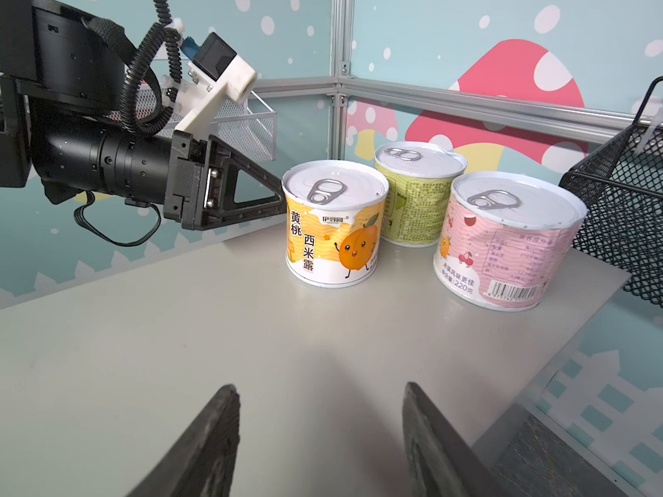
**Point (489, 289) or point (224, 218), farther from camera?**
Point (224, 218).

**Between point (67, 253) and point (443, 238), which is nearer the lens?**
Point (443, 238).

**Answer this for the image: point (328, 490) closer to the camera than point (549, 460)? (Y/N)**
Y.

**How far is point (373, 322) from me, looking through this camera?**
18.4 centimeters.

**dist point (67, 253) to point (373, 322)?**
61.8 centimeters.

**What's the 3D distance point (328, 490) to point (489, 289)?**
14.3 centimeters.

